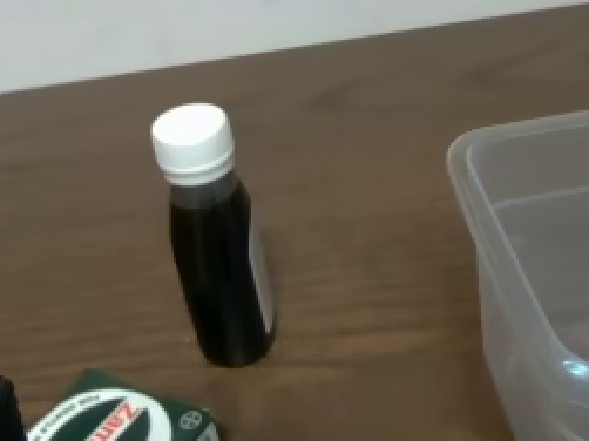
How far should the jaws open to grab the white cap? About 3.0cm
